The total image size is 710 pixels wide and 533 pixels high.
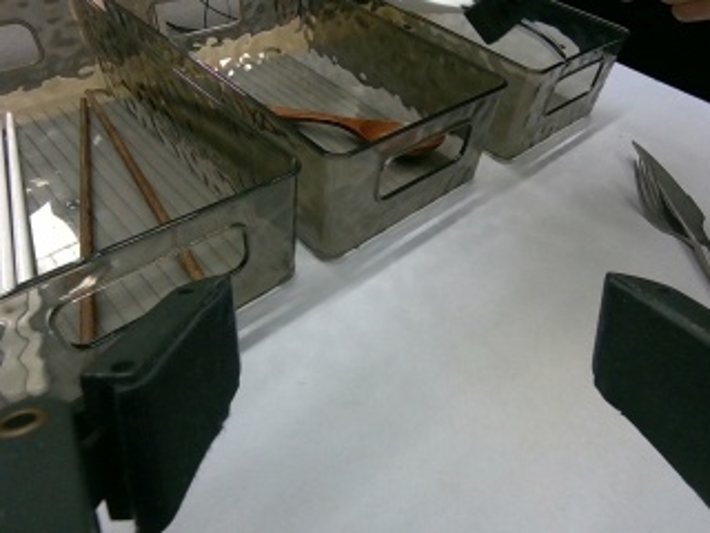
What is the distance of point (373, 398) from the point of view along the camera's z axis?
0.233 m

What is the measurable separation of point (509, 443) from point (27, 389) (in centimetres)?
20.6

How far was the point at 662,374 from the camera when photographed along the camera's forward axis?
76mm

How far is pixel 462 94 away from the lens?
0.339 metres

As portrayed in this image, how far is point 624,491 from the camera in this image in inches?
8.27

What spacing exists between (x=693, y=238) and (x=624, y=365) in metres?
0.311

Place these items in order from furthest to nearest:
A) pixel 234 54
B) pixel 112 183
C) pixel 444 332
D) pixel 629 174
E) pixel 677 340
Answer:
pixel 234 54 > pixel 629 174 > pixel 112 183 > pixel 444 332 > pixel 677 340

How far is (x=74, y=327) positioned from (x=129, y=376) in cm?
20.6

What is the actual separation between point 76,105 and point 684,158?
0.509 metres

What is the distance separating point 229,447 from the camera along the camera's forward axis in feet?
0.693

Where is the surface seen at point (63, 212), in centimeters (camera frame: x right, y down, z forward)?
(-17.6, -3.3, 29.9)

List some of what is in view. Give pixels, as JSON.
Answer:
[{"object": "bins", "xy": [387, 134]}]

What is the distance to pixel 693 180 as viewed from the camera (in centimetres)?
39.0

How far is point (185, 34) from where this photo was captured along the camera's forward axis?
413 mm

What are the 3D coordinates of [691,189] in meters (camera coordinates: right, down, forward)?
(0.278, -0.063, 0.382)

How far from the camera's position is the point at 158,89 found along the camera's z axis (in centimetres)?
32.5

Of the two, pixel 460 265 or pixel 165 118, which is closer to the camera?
pixel 460 265

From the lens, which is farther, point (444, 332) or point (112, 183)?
point (112, 183)
